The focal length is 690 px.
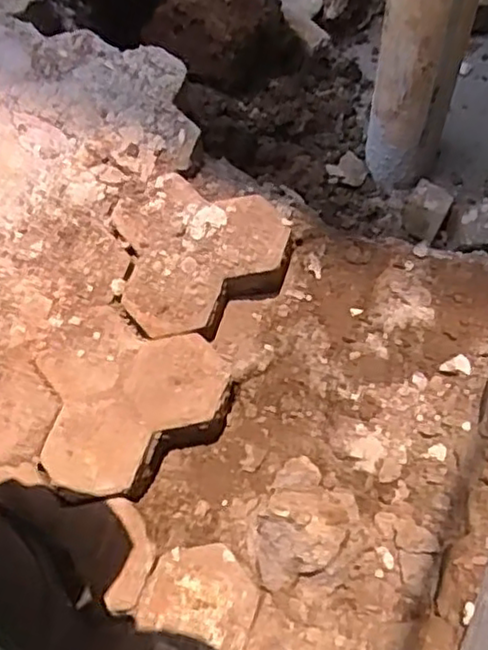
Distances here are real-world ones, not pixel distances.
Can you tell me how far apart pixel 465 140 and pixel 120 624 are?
95.8 centimetres

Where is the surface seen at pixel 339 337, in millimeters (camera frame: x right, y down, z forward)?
(107, 13, 762)

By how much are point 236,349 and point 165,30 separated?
2.121ft

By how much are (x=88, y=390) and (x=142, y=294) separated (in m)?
0.113

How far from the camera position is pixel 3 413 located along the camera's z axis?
69.7 cm

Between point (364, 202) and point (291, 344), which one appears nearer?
point (291, 344)

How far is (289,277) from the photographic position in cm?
79.6

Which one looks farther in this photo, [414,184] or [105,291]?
[414,184]

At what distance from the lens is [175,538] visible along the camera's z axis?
0.681 m

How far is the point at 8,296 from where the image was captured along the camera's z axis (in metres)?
0.742

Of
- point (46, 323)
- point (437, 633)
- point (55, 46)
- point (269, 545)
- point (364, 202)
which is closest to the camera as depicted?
point (437, 633)

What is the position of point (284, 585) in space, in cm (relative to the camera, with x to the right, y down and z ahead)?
(3.9, 24.1, 65.1)

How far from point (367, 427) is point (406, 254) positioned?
20.8 centimetres

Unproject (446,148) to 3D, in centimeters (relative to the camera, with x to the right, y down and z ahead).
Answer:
(35.7, -31.2, 118.1)

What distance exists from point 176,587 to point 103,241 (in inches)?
14.32

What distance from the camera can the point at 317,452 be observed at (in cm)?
71.6

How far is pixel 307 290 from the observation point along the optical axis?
0.791 m

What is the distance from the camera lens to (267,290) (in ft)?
2.551

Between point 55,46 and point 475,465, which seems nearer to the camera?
point 475,465

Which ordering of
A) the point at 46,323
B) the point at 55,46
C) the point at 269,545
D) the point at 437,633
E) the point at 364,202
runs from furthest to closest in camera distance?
the point at 364,202 > the point at 55,46 > the point at 46,323 > the point at 269,545 > the point at 437,633

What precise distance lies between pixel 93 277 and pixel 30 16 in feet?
1.330

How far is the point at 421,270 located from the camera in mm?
775

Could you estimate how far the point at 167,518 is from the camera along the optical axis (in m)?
0.700
